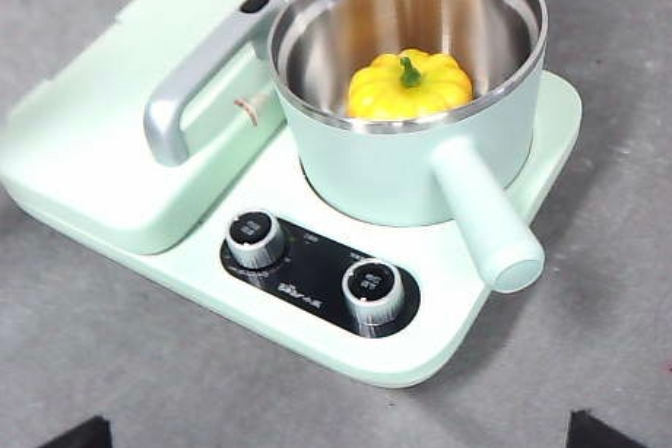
**Looking at the image, are the gripper's fingertips to the left or to the right of the pumpkin at pixel column 411, row 85?**
left

**To bring the steamer at pixel column 422, row 149 into line with the stationary gripper, toward which side of the picture should it be moved?**
left

**gripper goes 8in forward, fingertips past the pumpkin at pixel column 411, row 85?**
No

